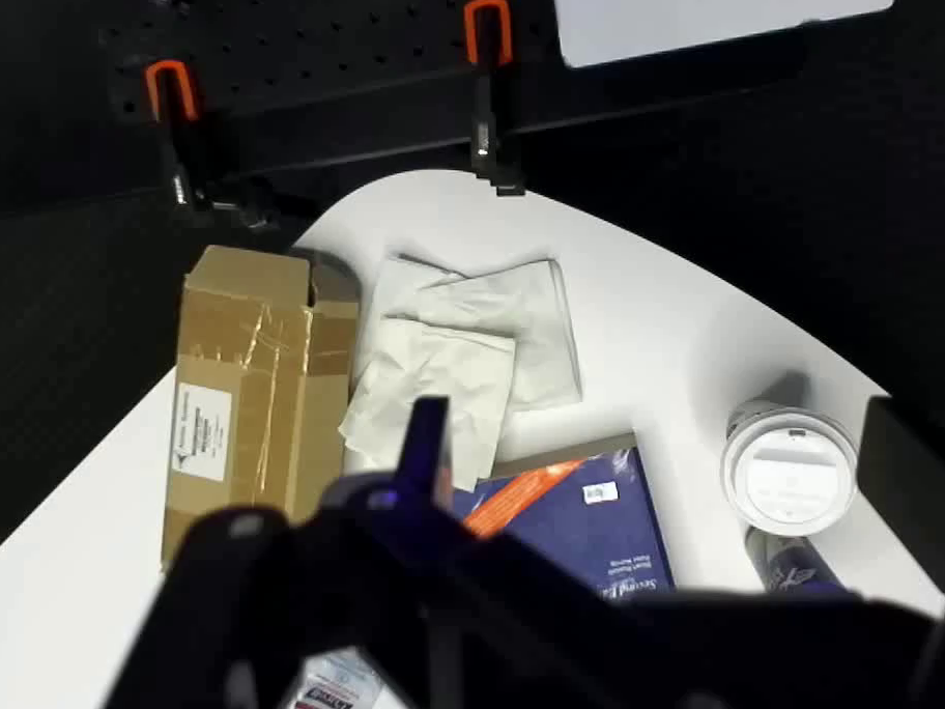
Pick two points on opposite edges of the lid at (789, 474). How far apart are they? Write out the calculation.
True span ~ 8.8 cm
Opposite edges: (789, 408), (789, 535)
Apparent span = 535 - 408 = 127 px
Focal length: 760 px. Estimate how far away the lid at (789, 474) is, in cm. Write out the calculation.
Depth = focal length * true span / apparent span = 760 * 8.8 / 127 = 52.7 cm
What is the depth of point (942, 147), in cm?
130.4
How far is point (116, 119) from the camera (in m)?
0.543
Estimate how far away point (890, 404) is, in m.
0.148
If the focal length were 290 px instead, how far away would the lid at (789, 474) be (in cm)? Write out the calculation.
Depth = focal length * true span / apparent span = 290 * 8.8 / 127 = 20.1 cm
